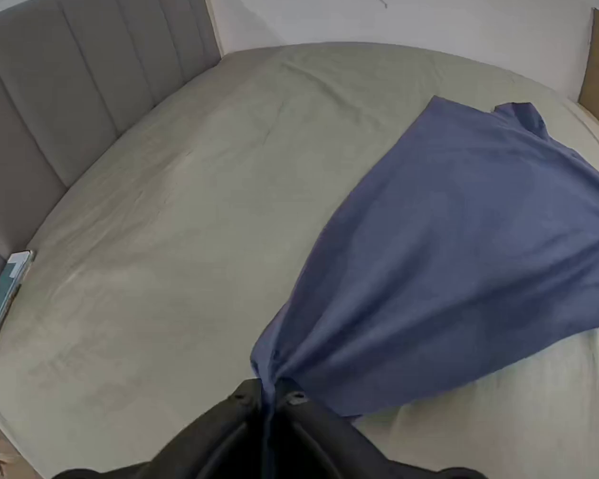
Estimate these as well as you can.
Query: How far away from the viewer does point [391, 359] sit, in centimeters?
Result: 14.7 centimeters.
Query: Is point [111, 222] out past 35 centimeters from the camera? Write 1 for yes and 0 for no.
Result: 0
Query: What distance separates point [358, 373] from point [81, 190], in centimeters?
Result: 43.9 centimeters.
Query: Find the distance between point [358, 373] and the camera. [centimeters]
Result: 14.3 centimeters.
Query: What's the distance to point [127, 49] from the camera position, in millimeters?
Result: 406 millimeters.
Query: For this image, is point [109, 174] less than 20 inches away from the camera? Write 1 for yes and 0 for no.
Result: 1
